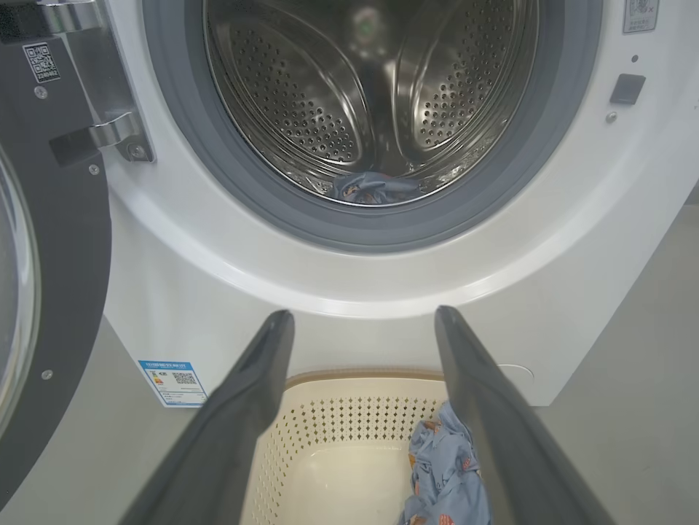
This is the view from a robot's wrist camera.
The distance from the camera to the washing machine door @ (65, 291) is 10.1 inches.
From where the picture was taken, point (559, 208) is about 13.0 inches away.
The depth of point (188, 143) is 11.7 inches.
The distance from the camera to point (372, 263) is 14.9 inches.
